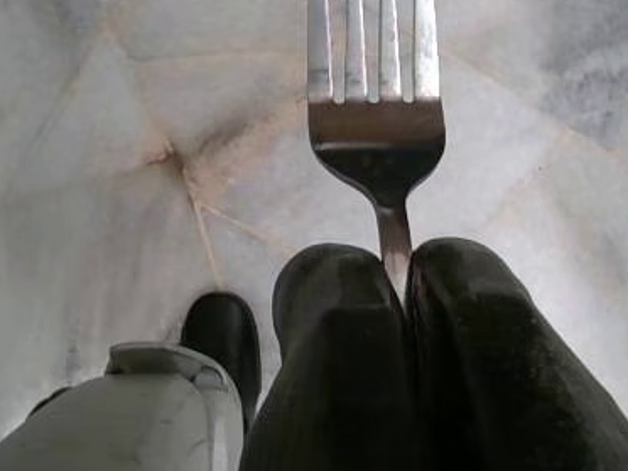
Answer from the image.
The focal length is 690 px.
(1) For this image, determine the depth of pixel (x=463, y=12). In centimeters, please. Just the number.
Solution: 63.6
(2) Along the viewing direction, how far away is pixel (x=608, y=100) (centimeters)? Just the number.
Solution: 64.2
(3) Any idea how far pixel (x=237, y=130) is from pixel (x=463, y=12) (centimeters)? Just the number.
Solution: 24.1
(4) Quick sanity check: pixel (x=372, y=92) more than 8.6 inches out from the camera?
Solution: no
